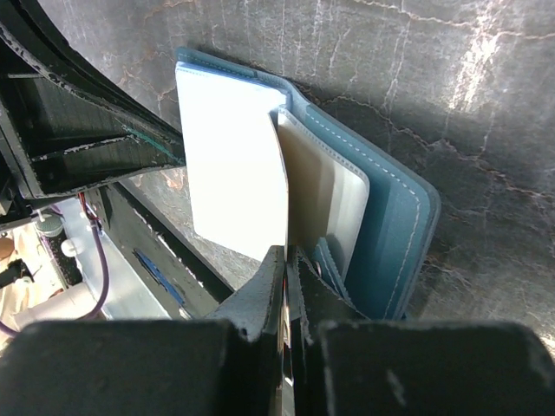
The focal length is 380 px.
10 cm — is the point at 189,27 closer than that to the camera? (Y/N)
N
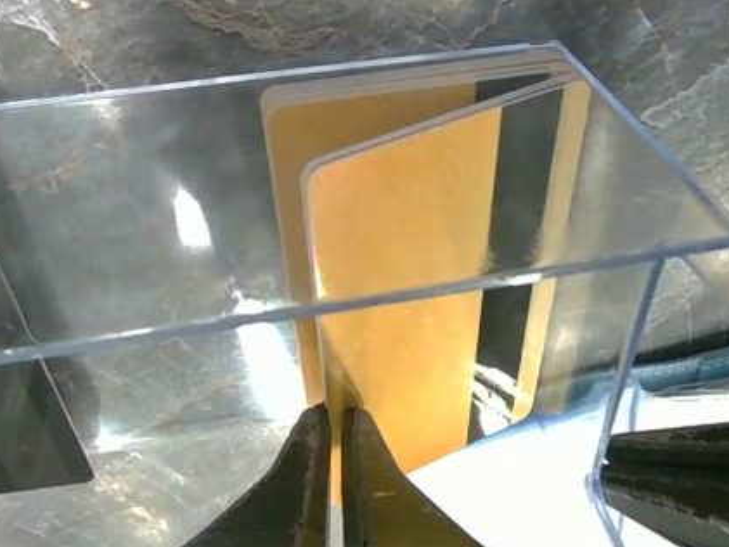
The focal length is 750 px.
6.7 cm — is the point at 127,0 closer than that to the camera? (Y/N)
N
